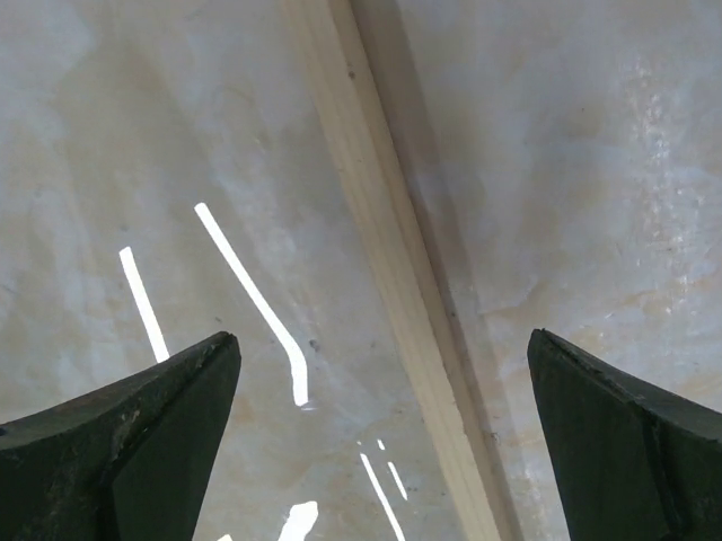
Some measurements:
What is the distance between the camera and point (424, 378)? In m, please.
0.196

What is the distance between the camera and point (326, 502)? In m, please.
0.240

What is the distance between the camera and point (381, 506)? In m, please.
0.231

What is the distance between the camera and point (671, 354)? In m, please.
0.162

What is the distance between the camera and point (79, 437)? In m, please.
0.077

